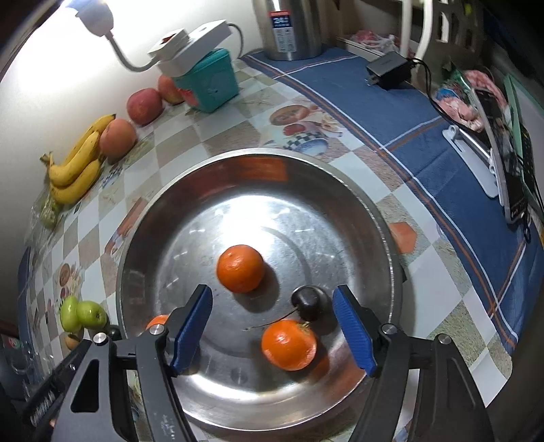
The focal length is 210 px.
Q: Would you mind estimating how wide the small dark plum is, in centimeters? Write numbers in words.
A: two centimetres
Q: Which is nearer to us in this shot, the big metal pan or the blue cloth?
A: the big metal pan
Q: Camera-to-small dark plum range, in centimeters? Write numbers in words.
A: thirteen centimetres
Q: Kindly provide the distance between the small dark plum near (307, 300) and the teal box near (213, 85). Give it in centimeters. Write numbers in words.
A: twenty-nine centimetres
